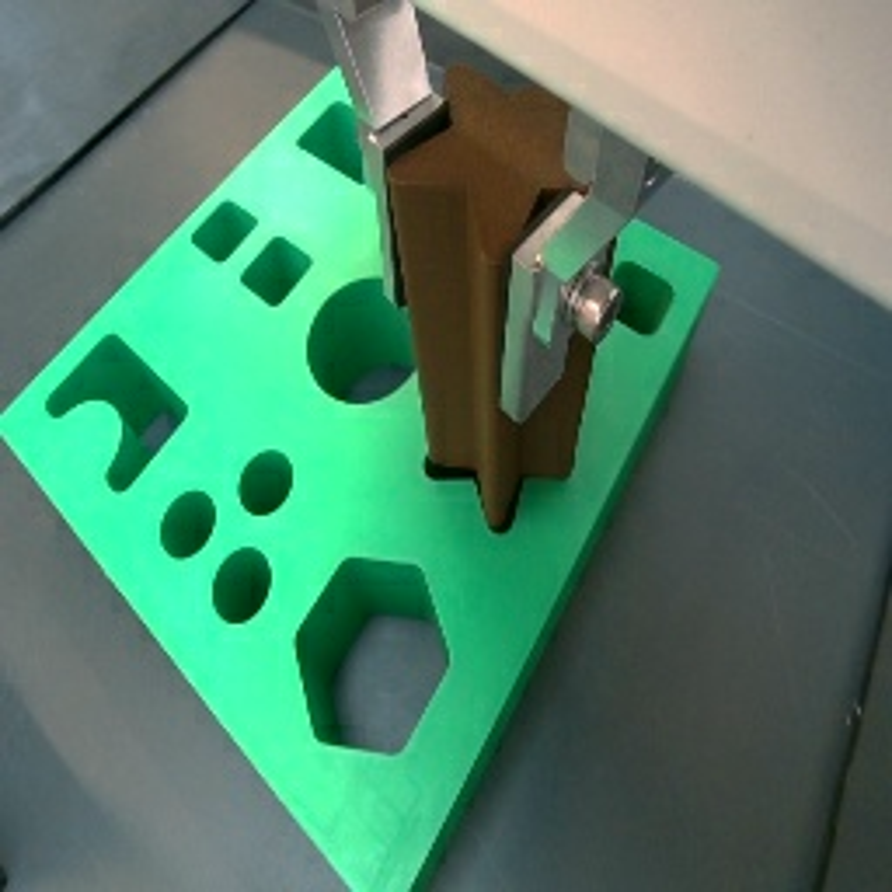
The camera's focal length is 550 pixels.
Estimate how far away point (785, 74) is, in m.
0.061
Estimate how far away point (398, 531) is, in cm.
20.0
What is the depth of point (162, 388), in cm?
25.5
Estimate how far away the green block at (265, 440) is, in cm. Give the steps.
Real span ≈ 23.7 cm
Edge pixels: (71, 343), (569, 592)
Span in pixels = √((569 - 71)² + (592 - 343)²) = 557 px
Depth = focal length × real span / span in pixels = 550 × 23.7 / 557 = 23.4 cm
